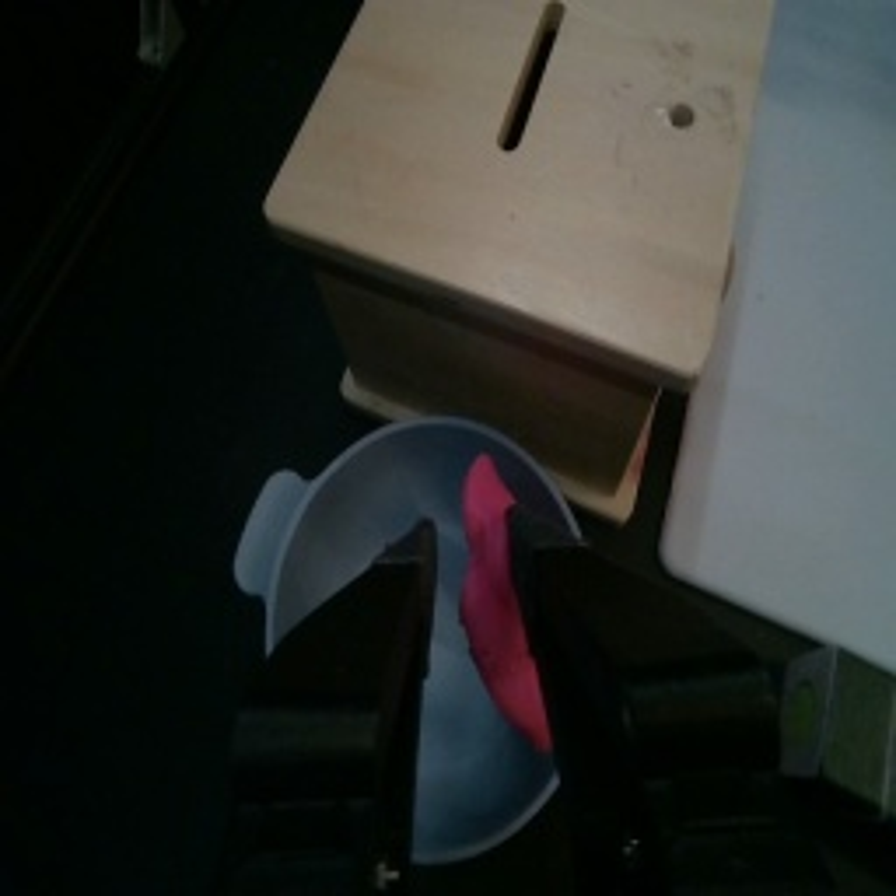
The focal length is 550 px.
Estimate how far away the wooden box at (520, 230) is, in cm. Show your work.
True size ≈ 15.5 cm
Endpoints: (273, 188), (725, 266)
Size in pixels = sqrt((725 - 273)^2 + (266 - 188)^2) = 459 px
Distance = focal length * true size / size in pixels = 550 * 15.5 / 459 = 18.6 cm
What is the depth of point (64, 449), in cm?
28.6
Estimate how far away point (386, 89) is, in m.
0.206
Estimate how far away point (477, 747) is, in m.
0.224
